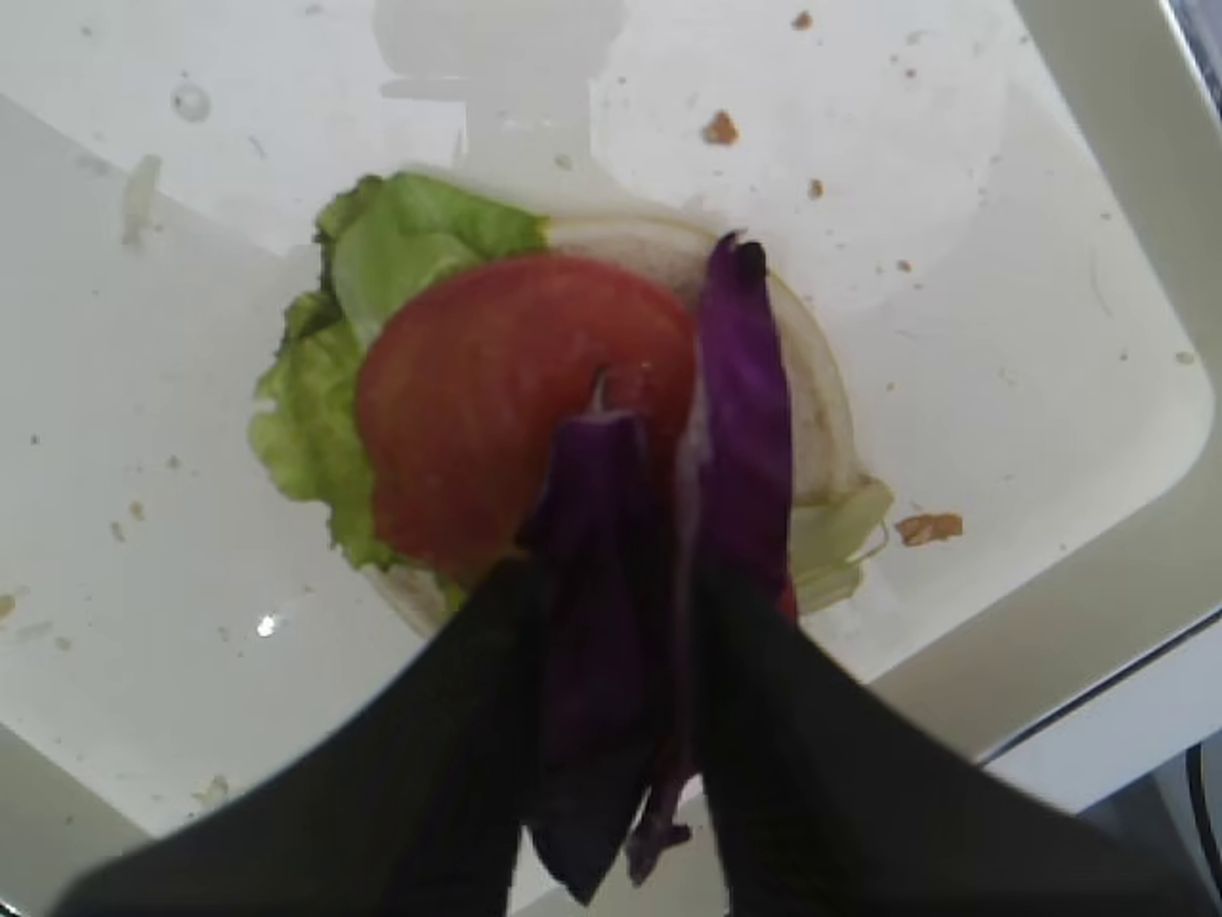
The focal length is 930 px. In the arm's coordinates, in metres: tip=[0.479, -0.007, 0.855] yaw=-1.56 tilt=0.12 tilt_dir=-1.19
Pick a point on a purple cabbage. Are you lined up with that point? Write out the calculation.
Purple cabbage: pixel (661, 554)
Spot straight below the gripper: (614, 602)
Offset right in the picture ≈ 0.007 m
Offset up in the picture ≈ 0.005 m
Picture right, in the arm's axes = (cos(yaw), sin(yaw)) = (cos(-1.56), sin(-1.56)) = (0.011, -1.000)
Picture up, in the arm's axes = (-sin(yaw), cos(yaw)) = (1.000, 0.011)
Move = offset right × picture right + offset up × picture up = 0.007 × (0.011, -1.000) + 0.005 × (1.000, 0.011) = (0.005, -0.007) m
New position = tip + move = (0.479, -0.007) + (0.005, -0.007) = (0.484, -0.014) m
Distance to move = √(0.005² + (-0.007)²) = 0.009 m
Lined up (within 0.02 m)? 0.009 < 0.02, so yes
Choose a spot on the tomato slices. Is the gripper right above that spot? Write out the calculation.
Tomato slices: pixel (506, 409)
Spot straight below the gripper: (614, 602)
Offset right in the picture ≈ -0.014 m
Offset up in the picture ≈ 0.023 m
Picture right, in the arm's axes = (cos(yaw), sin(yaw)) = (cos(-1.56), sin(-1.56)) = (0.011, -1.000)
Picture up, in the arm's axes = (-sin(yaw), cos(yaw)) = (1.000, 0.011)
Move = offset right × picture right + offset up × picture up = -0.014 × (0.011, -1.000) + 0.023 × (1.000, 0.011) = (0.023, 0.014) m
New position = tip + move = (0.479, -0.007) + (0.023, 0.014) = (0.502, 0.007) m
Distance to move = √(0.023² + 0.014²) = 0.027 m
Lined up (within 0.02 m)? 0.027 ≥ 0.02, so no
